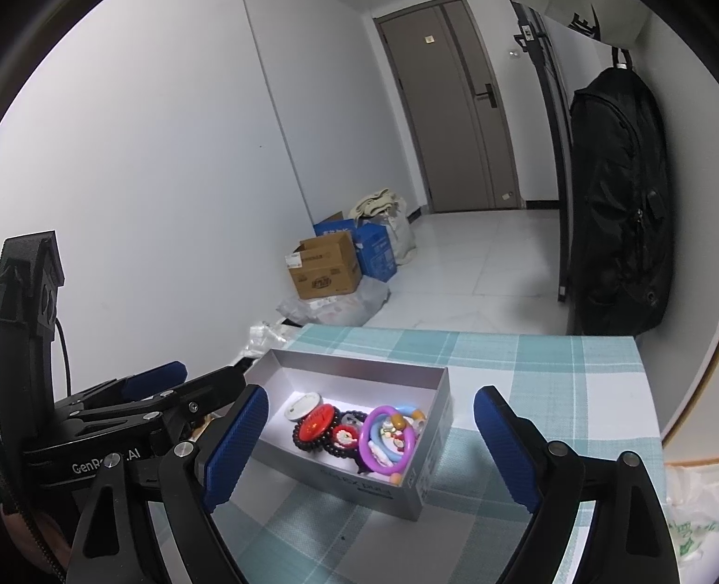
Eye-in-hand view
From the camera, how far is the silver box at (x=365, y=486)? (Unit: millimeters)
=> 134 mm.
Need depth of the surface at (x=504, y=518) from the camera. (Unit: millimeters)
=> 122 mm.
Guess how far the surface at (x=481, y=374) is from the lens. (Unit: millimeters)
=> 248 mm.
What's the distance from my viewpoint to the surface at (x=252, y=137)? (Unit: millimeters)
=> 1049 mm.
